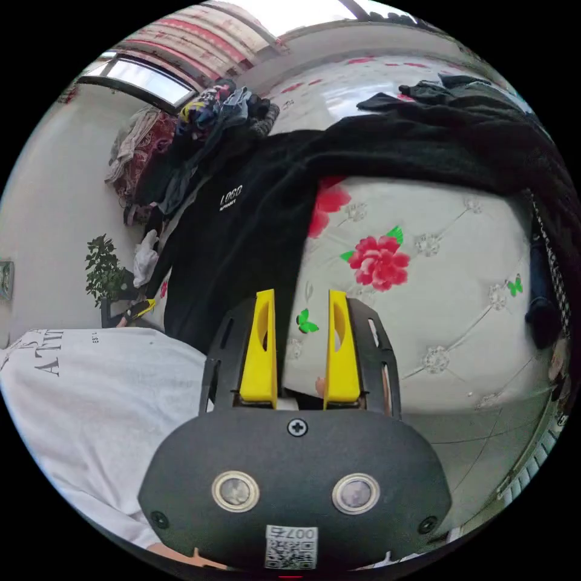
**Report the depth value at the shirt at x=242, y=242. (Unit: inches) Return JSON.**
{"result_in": 15.1}

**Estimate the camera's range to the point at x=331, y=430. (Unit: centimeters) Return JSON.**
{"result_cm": 4.3}

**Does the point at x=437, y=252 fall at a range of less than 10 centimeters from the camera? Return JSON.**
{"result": false}

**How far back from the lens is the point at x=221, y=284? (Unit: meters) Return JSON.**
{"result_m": 0.400}

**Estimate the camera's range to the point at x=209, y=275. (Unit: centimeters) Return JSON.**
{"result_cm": 44.0}

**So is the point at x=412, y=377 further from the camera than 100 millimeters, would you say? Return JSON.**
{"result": true}

